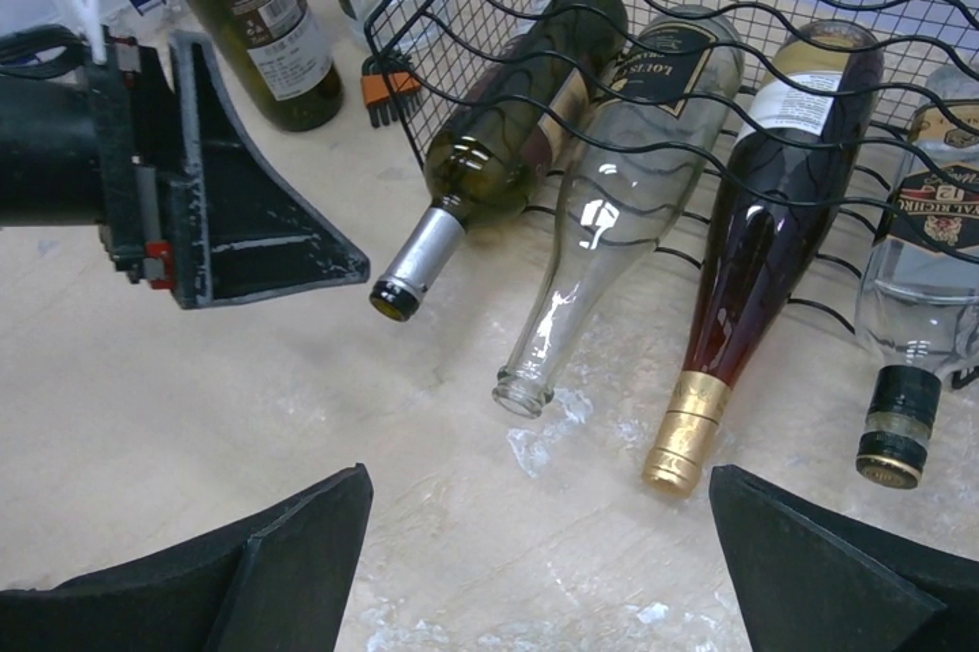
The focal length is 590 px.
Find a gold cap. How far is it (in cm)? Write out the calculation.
Location: (672, 469)
Edges: (664, 490), (710, 375)
Apparent size = sqrt((710 - 664)^2 + (490 - 375)^2) = 124 px
Actual size: about 6.5 cm
Depth = focal length * actual size / apparent size = 590 * 6.5 / 124 = 30.9 cm
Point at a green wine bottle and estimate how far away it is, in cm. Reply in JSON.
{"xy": [268, 37], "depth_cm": 41.0}
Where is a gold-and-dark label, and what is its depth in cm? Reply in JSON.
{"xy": [656, 78], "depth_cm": 36.4}
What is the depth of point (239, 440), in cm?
37.3
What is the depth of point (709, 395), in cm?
31.1
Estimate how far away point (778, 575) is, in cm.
10.4
